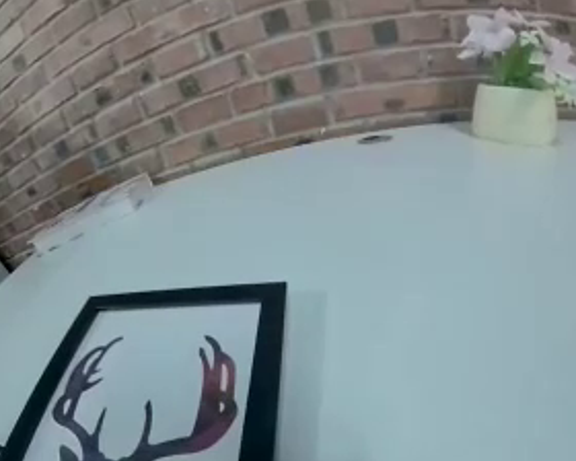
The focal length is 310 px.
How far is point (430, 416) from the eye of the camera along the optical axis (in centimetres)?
11.9

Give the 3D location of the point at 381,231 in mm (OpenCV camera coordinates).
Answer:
(81, -1, 275)

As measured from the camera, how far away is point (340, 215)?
320 mm

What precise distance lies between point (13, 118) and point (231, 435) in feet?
3.057

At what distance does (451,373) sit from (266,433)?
0.099 meters

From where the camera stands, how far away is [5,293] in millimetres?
414

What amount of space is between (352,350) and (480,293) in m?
0.095

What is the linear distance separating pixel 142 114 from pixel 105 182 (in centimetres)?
20.0

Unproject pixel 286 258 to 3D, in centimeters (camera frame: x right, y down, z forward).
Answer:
(-0.1, 2.3, 26.9)

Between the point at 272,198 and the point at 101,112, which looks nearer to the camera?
the point at 272,198

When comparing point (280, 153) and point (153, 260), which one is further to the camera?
point (280, 153)

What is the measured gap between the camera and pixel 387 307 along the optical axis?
19.0 centimetres

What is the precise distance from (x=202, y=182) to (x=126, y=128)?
250 millimetres

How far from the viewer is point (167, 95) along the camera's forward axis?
620 millimetres

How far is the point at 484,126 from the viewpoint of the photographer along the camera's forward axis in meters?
0.454

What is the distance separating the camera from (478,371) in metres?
0.136

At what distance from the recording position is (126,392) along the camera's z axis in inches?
5.11

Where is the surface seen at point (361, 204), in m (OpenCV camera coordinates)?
(0.075, -0.028, 0.331)

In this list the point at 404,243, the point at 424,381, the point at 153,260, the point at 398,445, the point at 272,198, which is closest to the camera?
the point at 398,445

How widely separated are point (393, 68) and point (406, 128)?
4.37 inches

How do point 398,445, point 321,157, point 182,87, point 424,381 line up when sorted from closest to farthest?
point 398,445
point 424,381
point 321,157
point 182,87

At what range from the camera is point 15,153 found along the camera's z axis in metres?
0.675

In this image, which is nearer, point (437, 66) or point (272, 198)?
point (272, 198)
